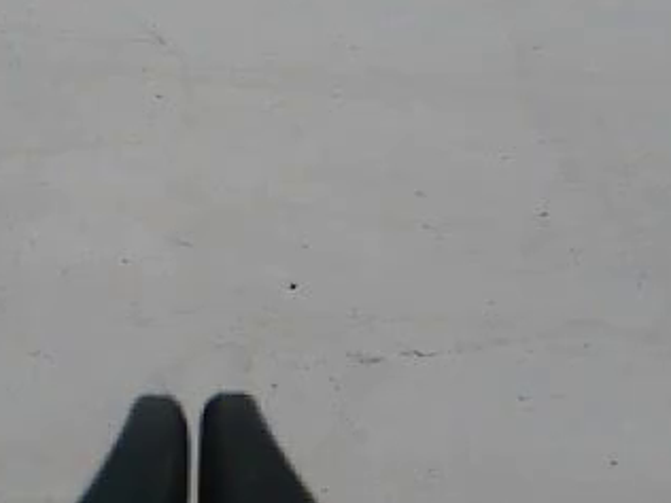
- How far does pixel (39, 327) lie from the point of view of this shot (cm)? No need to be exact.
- about 33 cm
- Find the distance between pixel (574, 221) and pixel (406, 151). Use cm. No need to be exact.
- about 7 cm
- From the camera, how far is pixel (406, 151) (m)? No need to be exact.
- about 0.42 m
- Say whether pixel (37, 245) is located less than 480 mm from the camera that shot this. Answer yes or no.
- yes
